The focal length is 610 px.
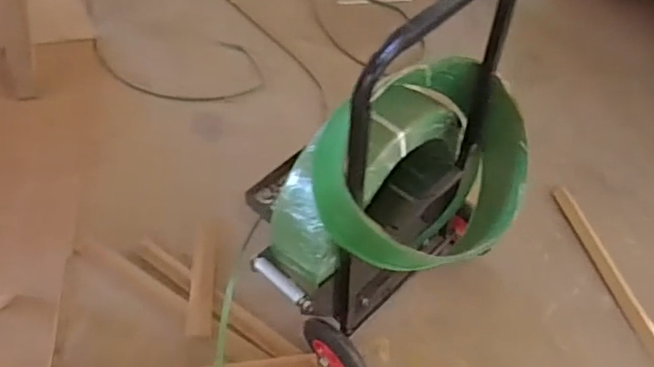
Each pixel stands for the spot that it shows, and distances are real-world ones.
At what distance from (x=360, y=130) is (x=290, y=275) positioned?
0.481m

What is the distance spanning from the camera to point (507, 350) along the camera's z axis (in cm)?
172.2

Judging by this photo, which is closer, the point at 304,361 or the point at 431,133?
the point at 431,133

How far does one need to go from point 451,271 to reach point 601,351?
0.457 meters

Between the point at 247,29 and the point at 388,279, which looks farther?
the point at 247,29

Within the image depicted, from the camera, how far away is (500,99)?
4.219 feet

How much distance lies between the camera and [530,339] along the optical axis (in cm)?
173.9

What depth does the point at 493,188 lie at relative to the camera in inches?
53.37

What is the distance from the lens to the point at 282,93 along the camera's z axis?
81.94 inches

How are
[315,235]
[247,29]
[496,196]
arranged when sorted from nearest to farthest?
[315,235]
[496,196]
[247,29]

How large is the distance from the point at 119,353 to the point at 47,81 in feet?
3.541

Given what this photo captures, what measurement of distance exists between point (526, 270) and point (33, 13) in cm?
183.0

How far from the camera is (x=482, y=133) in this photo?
4.548 ft

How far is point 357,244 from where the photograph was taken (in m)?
1.182

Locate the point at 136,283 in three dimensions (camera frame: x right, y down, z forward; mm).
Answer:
(-532, 280, 1696)

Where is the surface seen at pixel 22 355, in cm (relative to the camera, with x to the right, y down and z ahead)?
(-78.6, 44.5, 156.7)

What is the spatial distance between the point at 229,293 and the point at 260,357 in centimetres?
18.1

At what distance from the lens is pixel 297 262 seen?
1.278m

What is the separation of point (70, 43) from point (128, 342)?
117.2cm

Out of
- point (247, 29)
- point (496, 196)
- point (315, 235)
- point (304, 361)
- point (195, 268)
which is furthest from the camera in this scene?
point (247, 29)

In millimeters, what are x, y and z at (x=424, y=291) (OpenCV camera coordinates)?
(283, 312, 1753)

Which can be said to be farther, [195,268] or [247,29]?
[247,29]

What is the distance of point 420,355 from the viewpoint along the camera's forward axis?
169.0cm
